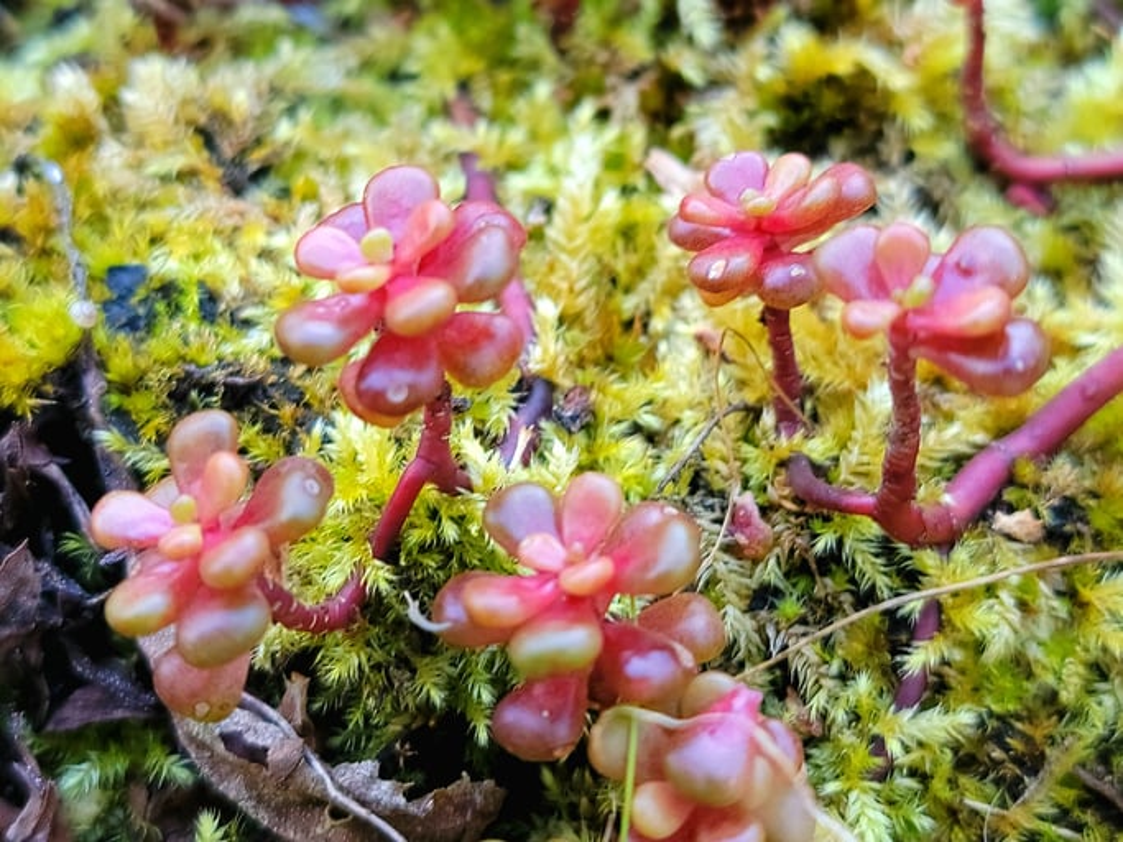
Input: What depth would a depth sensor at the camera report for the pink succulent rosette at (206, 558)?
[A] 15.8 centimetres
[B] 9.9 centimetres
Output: B
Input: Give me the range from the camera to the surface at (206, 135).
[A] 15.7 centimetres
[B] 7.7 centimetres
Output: A
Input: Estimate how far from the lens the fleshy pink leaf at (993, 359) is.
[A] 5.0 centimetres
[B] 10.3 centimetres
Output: B
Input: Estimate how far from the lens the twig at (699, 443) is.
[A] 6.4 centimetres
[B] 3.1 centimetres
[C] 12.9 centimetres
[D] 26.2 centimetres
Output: C
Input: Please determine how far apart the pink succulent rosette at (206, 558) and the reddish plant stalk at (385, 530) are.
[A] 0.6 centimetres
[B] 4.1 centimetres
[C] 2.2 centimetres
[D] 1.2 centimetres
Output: C
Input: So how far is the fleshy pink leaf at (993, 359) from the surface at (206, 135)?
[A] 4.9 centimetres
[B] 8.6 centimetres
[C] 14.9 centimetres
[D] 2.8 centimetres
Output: B
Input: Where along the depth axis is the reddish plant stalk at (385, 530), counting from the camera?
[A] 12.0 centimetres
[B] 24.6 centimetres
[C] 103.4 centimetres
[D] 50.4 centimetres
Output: A
